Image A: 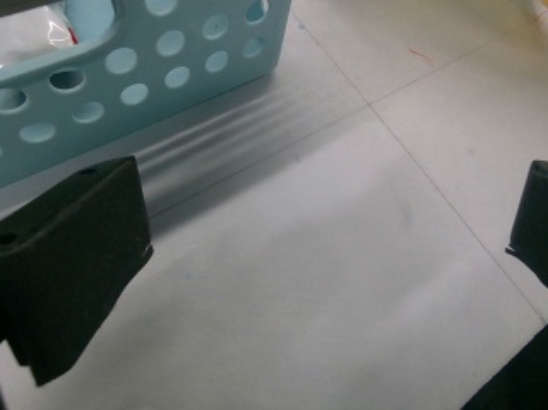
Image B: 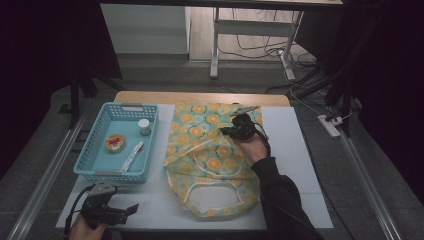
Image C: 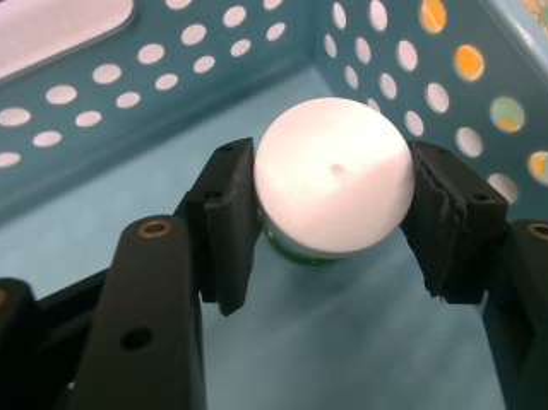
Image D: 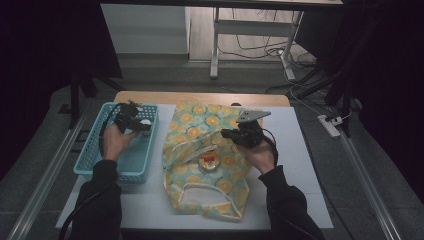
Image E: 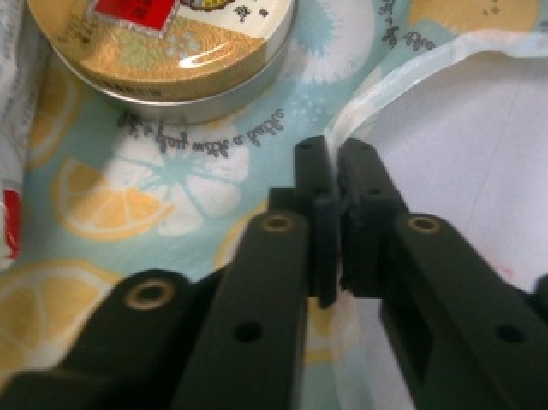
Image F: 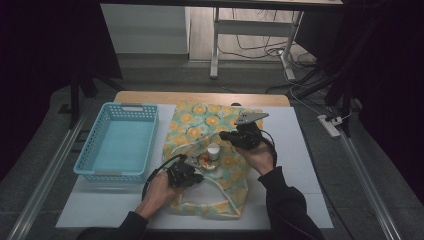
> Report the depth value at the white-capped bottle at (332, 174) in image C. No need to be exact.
Close to 82 mm.
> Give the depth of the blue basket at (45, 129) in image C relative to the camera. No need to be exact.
Maybe 128 mm.
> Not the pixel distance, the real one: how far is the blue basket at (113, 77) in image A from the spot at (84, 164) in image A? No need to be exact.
Around 37 mm.
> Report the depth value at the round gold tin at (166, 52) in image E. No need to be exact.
Depth: 94 mm.
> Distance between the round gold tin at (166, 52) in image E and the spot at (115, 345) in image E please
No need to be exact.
Around 74 mm.
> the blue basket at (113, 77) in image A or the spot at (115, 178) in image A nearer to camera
The spot at (115, 178) in image A, by the look of it.
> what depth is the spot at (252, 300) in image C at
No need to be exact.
About 138 mm.
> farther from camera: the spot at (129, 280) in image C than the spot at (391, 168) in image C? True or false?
False.
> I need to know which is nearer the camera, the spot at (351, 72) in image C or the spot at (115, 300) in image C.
It looks like the spot at (115, 300) in image C is nearer.
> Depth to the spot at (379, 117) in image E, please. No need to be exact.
About 114 mm from the camera.
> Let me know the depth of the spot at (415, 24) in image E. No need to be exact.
Around 119 mm.
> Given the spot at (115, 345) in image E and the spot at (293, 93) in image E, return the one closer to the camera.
That would be the spot at (115, 345) in image E.
